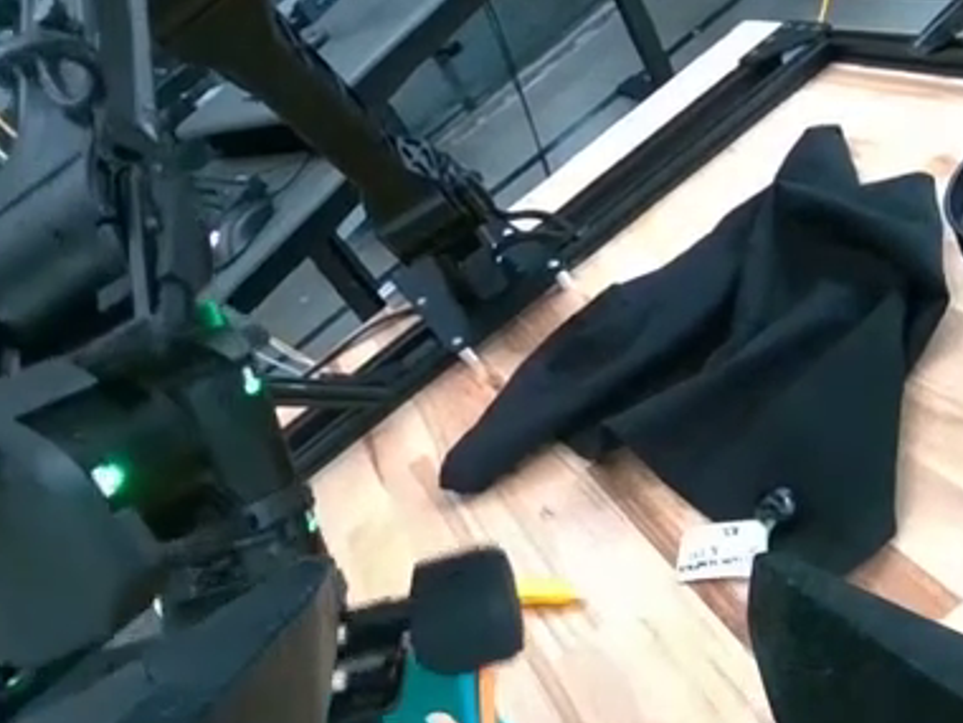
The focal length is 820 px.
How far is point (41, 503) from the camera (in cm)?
21.0
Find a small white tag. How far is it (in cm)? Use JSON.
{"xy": [720, 546], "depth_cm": 45.4}
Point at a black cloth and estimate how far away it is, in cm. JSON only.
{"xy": [726, 369], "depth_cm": 49.4}
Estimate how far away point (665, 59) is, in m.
2.733
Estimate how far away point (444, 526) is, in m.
0.601
